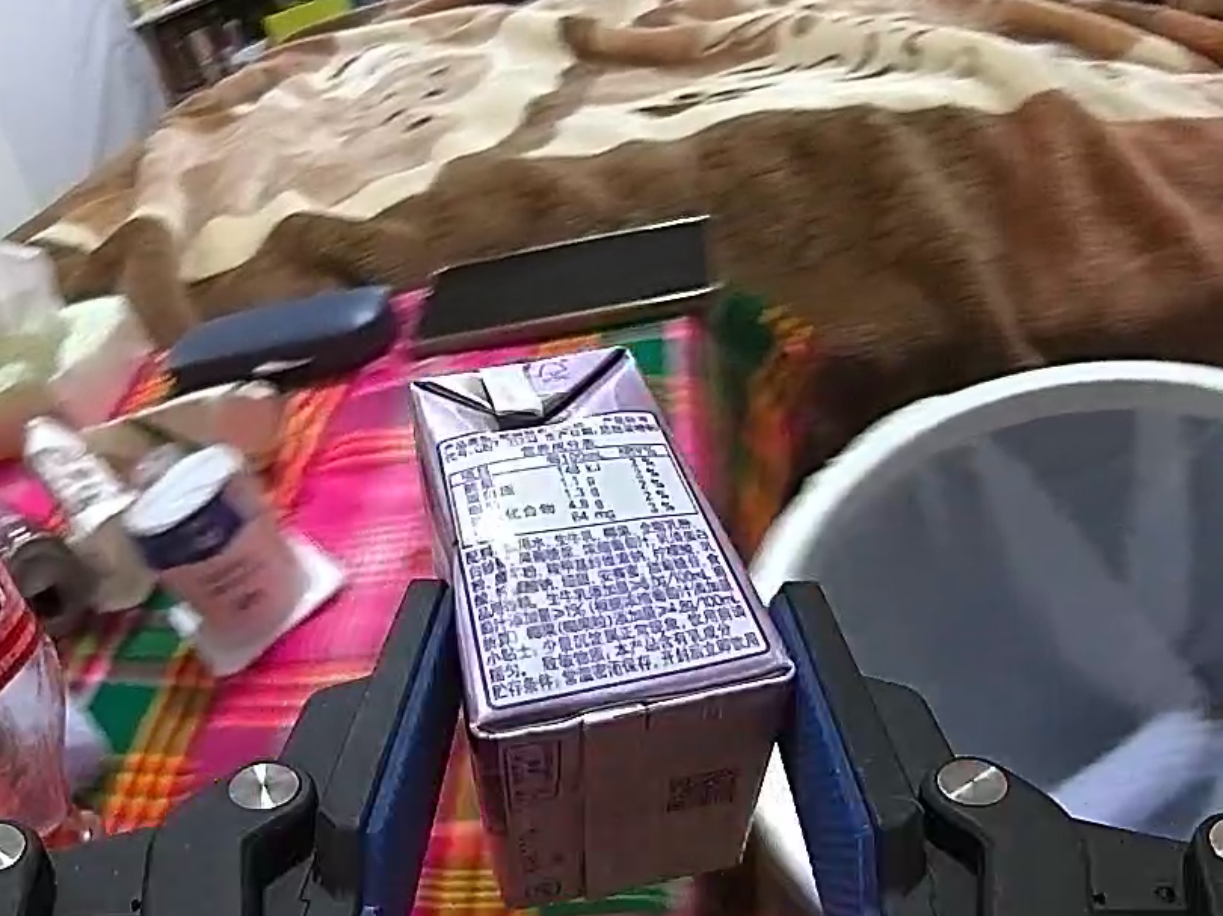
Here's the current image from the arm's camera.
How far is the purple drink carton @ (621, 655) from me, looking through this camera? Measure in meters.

Roughly 0.100 m.

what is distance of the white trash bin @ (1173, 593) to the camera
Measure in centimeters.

Roughly 31.9 cm.

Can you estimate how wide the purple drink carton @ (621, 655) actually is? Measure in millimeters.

Roughly 35 mm.

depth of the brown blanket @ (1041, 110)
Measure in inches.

Roughly 23.7 in.

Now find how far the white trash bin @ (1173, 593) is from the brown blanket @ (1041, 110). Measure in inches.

Roughly 16.1 in.

